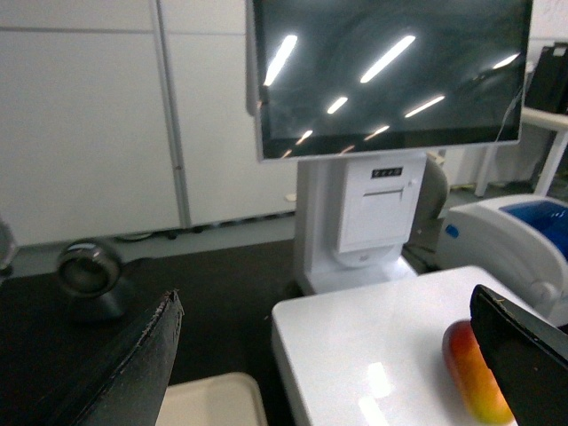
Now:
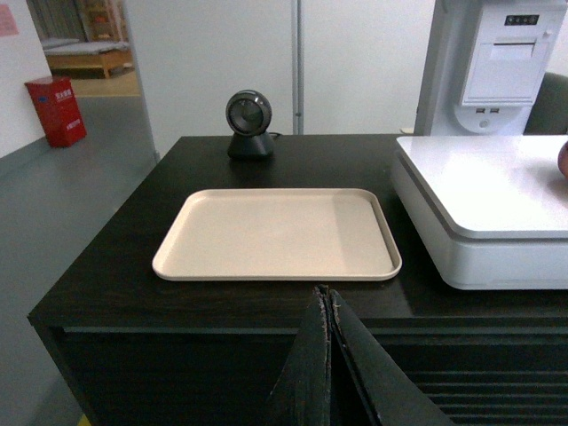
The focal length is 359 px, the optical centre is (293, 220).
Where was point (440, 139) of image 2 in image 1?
[321, 303]
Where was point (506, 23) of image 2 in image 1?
[372, 176]
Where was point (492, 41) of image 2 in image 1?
[361, 193]
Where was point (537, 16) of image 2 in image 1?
[401, 168]
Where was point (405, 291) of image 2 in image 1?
out of view
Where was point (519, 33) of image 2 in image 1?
[386, 183]
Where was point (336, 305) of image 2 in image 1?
on the gripper
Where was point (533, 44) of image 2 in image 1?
[401, 191]
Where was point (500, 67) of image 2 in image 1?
[372, 215]
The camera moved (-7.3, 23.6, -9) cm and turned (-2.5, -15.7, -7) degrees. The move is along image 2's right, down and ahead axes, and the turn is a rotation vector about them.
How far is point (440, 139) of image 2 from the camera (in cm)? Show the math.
Match in image 1: (321, 303)
Lens distortion: small
Without the rotation = (321, 303) rotated by (2.5, 15.7, 7) degrees = (414, 300)
Shift in y = 300 − 139 = 161 px
Pixels from centre = 300 − 220 = 80 px
Depth = (focal length × move down − pixels from centre × move ahead) / shift = (359 × 23.6 − 80 × (-9)) / 161 = (8472.4 − (-720)) / 161 = 9192.4 / 161 = 57.1 cm
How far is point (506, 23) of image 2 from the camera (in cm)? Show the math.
Match in image 1: (372, 176)
Lens distortion: small
Without the rotation = (372, 176) rotated by (2.5, 15.7, 7) degrees = (492, 172)
Shift in y = 172 − 23 = 149 px
Pixels from centre = 172 − 220 = -48 px
Depth = (focal length × move down − pixels from centre × move ahead) / shift = (359 × 23.6 − (-48) × (-9)) / 149 = (8472.4 − 432) / 149 = 8040.4 / 149 = 54.0 cm
